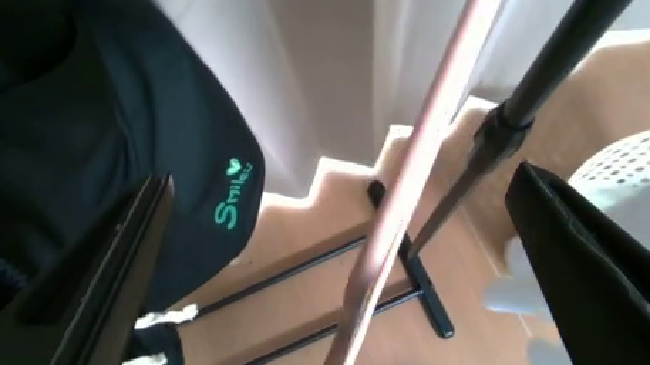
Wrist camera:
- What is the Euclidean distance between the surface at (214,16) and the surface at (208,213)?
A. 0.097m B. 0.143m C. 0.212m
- C. 0.212m
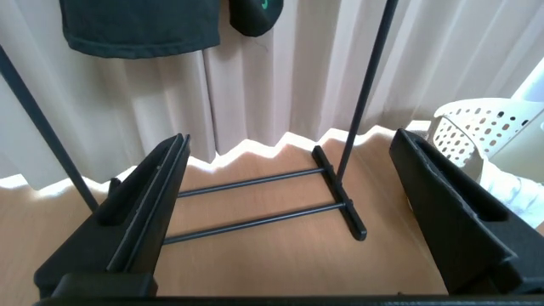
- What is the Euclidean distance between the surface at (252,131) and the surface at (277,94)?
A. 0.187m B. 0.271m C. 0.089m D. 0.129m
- A. 0.187m
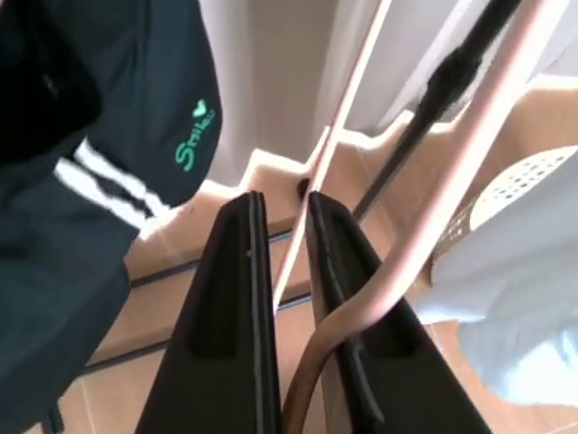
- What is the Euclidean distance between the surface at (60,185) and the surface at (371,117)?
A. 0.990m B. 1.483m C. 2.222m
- A. 0.990m
